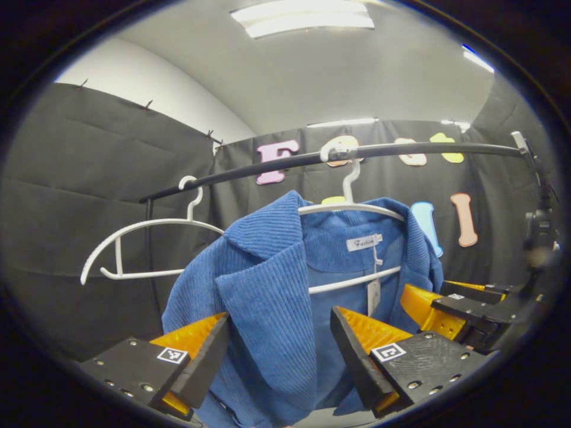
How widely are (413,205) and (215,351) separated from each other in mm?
945

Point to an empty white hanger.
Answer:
(144, 238)

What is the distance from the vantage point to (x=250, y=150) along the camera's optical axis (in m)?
1.252

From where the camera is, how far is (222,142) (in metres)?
1.420

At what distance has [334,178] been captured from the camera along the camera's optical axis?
3.279ft

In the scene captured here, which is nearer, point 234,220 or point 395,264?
point 395,264

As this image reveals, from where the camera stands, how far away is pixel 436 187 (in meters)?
0.731

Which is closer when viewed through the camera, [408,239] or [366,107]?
[408,239]

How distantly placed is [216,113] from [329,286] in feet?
7.817

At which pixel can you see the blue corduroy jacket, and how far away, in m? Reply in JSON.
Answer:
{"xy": [275, 297], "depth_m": 0.126}

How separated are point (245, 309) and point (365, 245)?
173 mm

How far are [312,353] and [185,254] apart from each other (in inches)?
42.23

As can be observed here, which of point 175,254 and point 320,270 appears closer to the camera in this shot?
point 320,270

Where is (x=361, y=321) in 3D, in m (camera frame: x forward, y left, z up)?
(0.110, -0.057, -0.088)

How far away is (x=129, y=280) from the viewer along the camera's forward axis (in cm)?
64.0

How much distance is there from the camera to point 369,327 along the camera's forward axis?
97mm

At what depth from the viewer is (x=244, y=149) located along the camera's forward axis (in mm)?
1270

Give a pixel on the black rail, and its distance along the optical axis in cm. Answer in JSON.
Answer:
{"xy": [429, 150], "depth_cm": 19.2}

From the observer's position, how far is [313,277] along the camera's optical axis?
0.209m

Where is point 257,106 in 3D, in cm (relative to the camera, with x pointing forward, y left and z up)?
(223.7, 37.0, 171.2)
